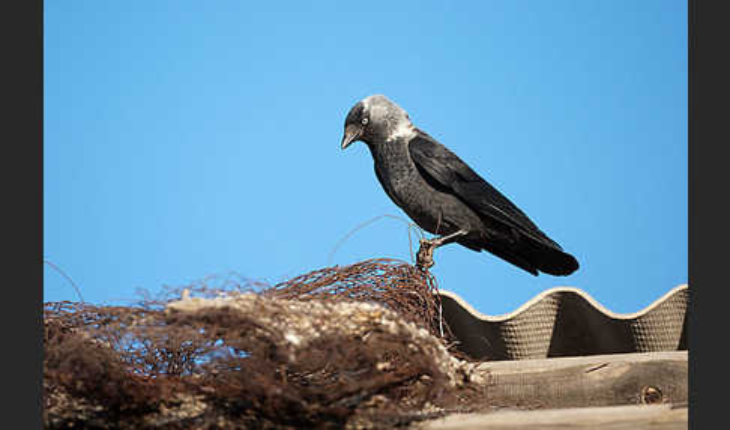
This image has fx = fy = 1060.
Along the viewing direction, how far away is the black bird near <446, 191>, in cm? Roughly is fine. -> 124 cm
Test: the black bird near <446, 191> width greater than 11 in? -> no
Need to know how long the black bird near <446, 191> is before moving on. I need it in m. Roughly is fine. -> 0.32 m
